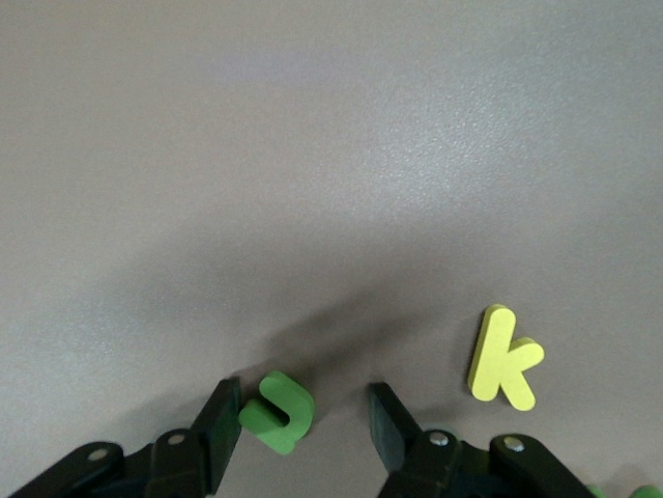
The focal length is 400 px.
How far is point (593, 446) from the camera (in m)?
0.145
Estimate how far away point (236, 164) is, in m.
0.149
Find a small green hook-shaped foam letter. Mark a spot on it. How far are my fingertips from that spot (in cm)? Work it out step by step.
Where the fingertips would meet: at (307, 397), depth ≈ 16.4 cm
Small green hook-shaped foam letter: at (280, 389), depth ≈ 14.8 cm
Forward = object depth - fingertip depth = 14.8 - 16.4 = -1.6 cm
Right of the fingertips ≈ -0.9 cm
Down from the fingertips ≈ -0.8 cm
Straight-line distance = √(forward² + right² + down²) = √((-1.6)² + (-0.9)² + (-0.8)²) = 2.0 cm
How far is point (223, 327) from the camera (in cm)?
15.4
